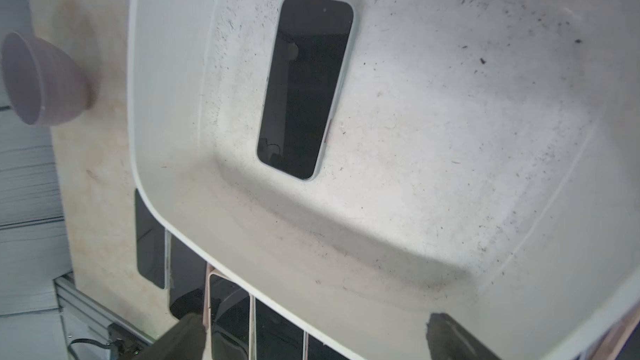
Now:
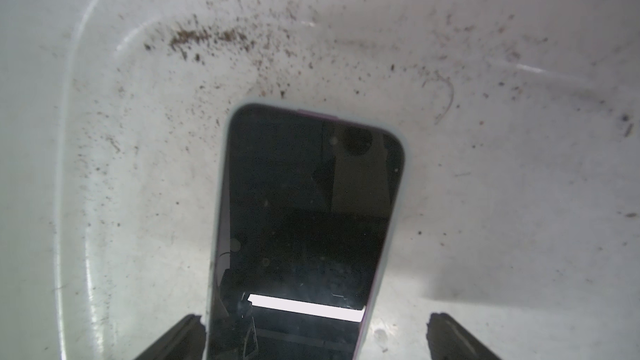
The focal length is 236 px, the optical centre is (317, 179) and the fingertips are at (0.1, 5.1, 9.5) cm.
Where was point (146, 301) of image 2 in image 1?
[234, 110]
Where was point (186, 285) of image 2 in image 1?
[254, 100]
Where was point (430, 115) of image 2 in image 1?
out of view
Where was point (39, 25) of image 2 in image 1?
out of view
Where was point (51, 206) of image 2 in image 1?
[204, 50]
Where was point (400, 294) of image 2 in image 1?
[353, 99]
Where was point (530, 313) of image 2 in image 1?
[415, 106]
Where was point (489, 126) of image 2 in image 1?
[399, 3]
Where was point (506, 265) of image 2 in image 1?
[404, 79]
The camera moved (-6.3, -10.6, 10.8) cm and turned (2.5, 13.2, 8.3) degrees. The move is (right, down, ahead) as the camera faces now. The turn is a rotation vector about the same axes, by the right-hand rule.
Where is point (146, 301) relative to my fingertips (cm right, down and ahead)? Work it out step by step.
Match in image 1: (234, 110)
Lens distortion: small, but non-square pixels can throw off triangulation
Depth by eye ~ 12.3 cm
Right of the camera ~ -8.9 cm
Down from the camera ~ 5.9 cm
Offset = (right, down, depth) - fingertips = (-8.9, 5.9, 12.3) - (0.1, 5.1, 9.5) = (-9.0, 0.8, 2.8) cm
Between the fingers? no
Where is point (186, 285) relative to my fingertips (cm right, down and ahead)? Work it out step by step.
Match in image 1: (254, 100)
Lens distortion: small, but non-square pixels can throw off triangulation
Depth by eye ~ 11.8 cm
Right of the camera ~ -6.6 cm
Down from the camera ~ 4.9 cm
Offset = (right, down, depth) - fingertips = (-6.6, 4.9, 11.8) - (0.1, 5.1, 9.5) = (-6.7, -0.2, 2.3) cm
Between the fingers? no
